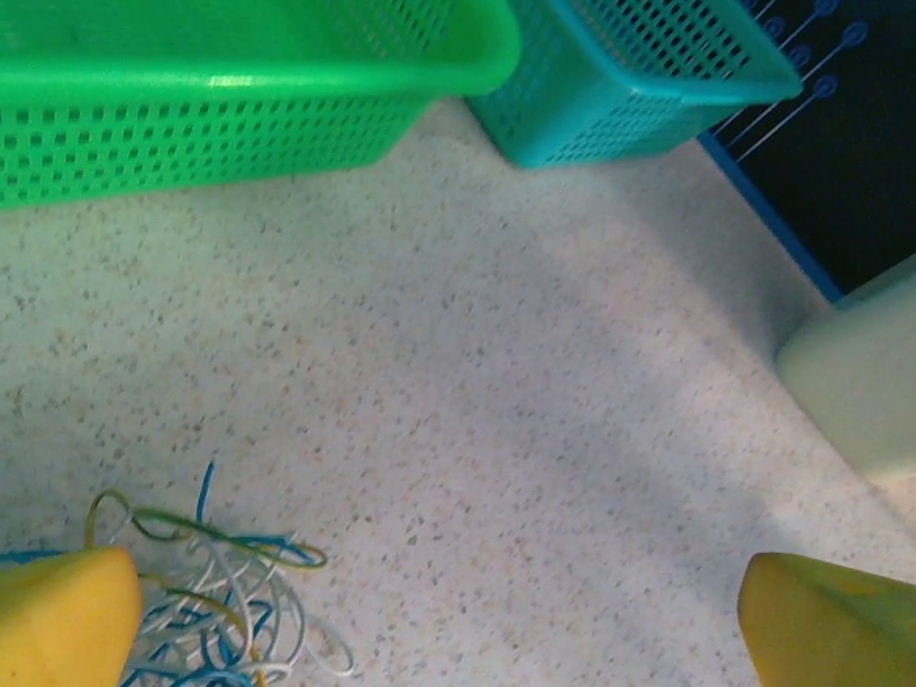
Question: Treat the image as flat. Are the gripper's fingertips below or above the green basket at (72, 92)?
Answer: Below

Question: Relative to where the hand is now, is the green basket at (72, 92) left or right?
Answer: Left

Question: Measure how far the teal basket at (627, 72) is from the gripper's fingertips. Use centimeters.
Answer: 30.8 cm

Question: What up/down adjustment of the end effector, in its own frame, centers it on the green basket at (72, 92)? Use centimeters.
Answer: Up 6.3 cm

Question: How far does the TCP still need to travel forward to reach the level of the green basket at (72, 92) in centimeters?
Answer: 11.7 cm

